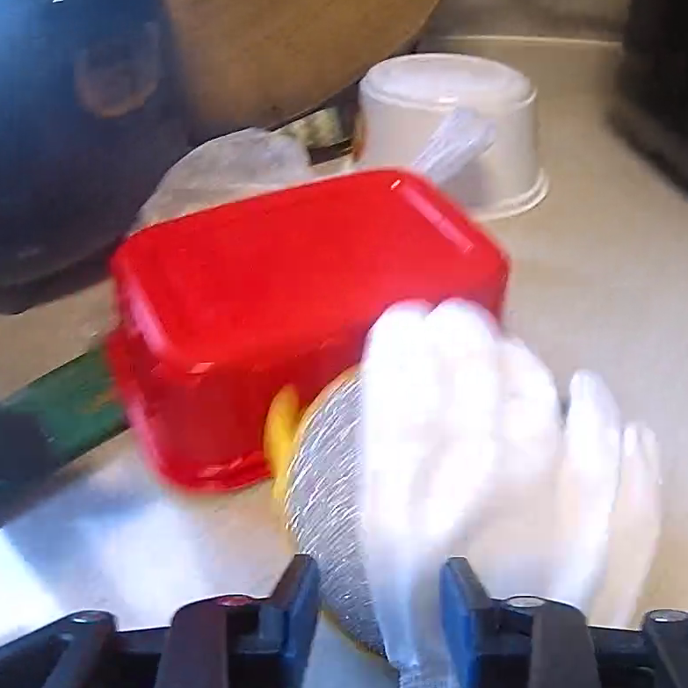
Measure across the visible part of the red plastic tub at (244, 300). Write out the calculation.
Real size: about 16.4 cm
Edge pixels: (125, 407), (438, 190)
Size in the image = sqrt((438 - 125)^2 + (407 - 190)^2) = 381 px
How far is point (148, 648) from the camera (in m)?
0.085
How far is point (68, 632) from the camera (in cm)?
8.0
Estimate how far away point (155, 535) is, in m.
0.234
